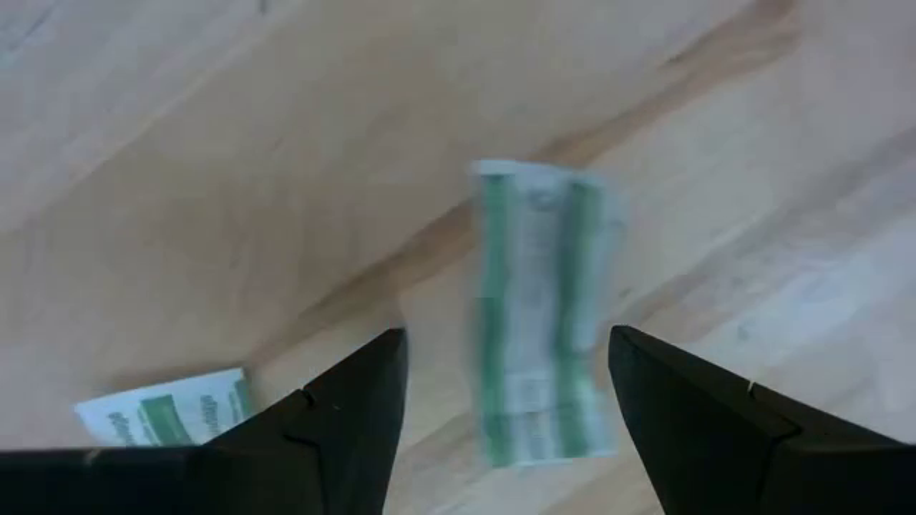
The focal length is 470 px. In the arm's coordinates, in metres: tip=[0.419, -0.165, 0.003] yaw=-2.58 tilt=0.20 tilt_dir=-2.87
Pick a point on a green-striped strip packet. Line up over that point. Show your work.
Green-striped strip packet: at (541, 309)
Going straight down, the gripper lands at: (501, 337)
Gap right in the picture ≈ 0.010 m
Gap up in the picture ≈ 0.006 m
Picture right, in the arm's axes = (cos(yaw), sin(yaw)) = (cos(-2.58), sin(-2.58)) = (-0.846, -0.533)
Picture up, in the arm's axes = (-sin(yaw), cos(yaw)) = (0.533, -0.846)
Move = gap right × picture right + gap up × picture up = 0.010 × (-0.846, -0.533) + 0.006 × (0.533, -0.846) = (-0.005, -0.010) m
New position = tip + move = (0.419, -0.165) + (-0.005, -0.010) = (0.414, -0.175) m
Distance to move = √((-0.005)² + (-0.010)²) = 0.011 m
Lined up to begin with (within 0.02 m)? 0.011 < 0.02, so yes
